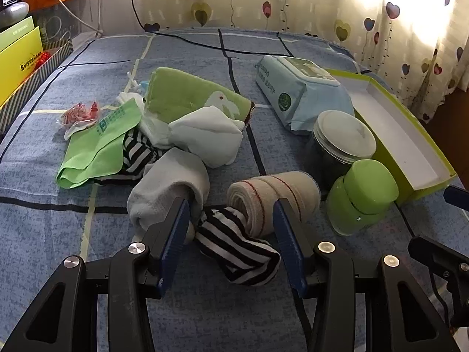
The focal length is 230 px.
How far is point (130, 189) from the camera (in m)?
0.199
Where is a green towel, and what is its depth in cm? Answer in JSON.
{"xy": [186, 94], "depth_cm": 22.5}
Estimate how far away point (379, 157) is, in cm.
24.8
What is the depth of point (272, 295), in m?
0.144
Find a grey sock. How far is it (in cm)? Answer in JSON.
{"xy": [168, 190], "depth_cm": 14.8}
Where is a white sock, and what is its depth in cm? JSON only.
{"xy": [208, 135], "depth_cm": 19.2}
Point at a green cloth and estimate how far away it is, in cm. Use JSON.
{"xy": [94, 150], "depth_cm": 21.5}
